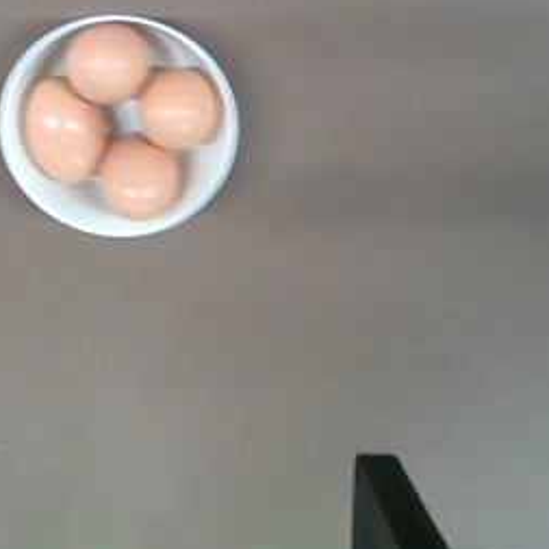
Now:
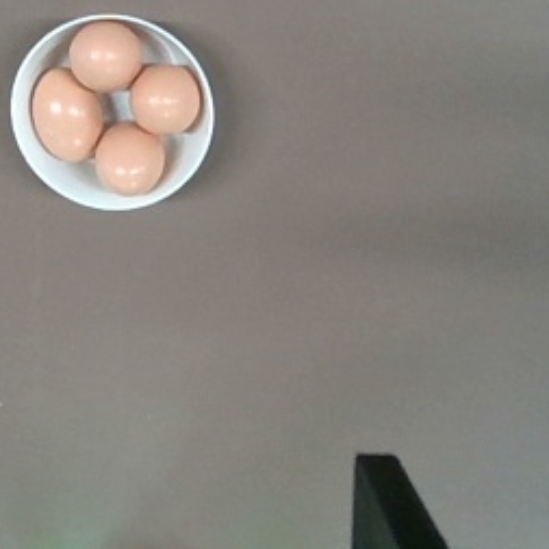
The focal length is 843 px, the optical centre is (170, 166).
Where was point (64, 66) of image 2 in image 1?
[59, 75]
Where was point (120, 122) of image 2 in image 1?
[125, 135]
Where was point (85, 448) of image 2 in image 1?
[93, 485]
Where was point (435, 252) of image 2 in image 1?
[471, 258]
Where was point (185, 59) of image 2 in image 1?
[197, 60]
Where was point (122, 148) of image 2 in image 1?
[130, 166]
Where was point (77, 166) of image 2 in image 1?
[78, 187]
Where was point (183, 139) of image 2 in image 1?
[198, 151]
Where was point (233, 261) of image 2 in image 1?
[252, 279]
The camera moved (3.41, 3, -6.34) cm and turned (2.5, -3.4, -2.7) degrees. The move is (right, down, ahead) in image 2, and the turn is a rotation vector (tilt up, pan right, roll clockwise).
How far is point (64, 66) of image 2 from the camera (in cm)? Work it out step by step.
Same point in image 1: (59, 75)
Lens distortion: small
With the camera's turn undone = (59, 75) rotated by (-2.5, 3.4, 2.7) degrees = (113, 109)
Parallax in x = 113 - 64 = 49 px
Pixels from centre = 113 - 170 = -57 px
Depth = (focal length * move right - pixels from centre * move ahead) / parallax = (843 * 3.41 - (-57) * (-6.34)) / 49 = (2874.63 - 361.38) / 49 = 2513.25 / 49 = 51.3 cm
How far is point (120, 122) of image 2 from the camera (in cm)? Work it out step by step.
Same point in image 1: (125, 135)
Lens distortion: small
With the camera's turn undone = (125, 135) rotated by (-2.5, 3.4, 2.7) degrees = (176, 171)
Parallax in x = 176 - 120 = 56 px
Pixels from centre = 176 - 170 = 6 px
Depth = (focal length * move right - pixels from centre * move ahead) / parallax = (843 * 3.41 - 6 * (-6.34)) / 56 = (2874.63 - (-38.04)) / 56 = 2912.67 / 56 = 52.0 cm
